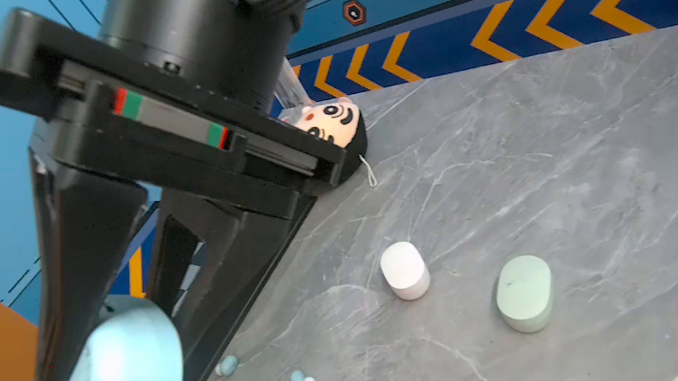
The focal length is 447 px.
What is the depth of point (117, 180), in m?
0.11
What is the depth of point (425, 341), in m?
0.41
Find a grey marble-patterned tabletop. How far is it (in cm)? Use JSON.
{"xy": [601, 205], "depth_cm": 40.7}
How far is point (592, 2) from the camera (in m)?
0.59
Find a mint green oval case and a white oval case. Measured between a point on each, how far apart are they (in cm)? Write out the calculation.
Mint green oval case: pixel (523, 293), depth ≈ 36.0 cm
White oval case: pixel (405, 270), depth ≈ 44.0 cm
Difference in the image plane ≈ 8.1 cm
Depth difference = 44.0 - 36.0 = 8.0 cm
Straight-line distance = sqrt(difference in the image plane^2 + depth difference^2) = sqrt(8.1^2 + 8.0^2) = 11.4 cm
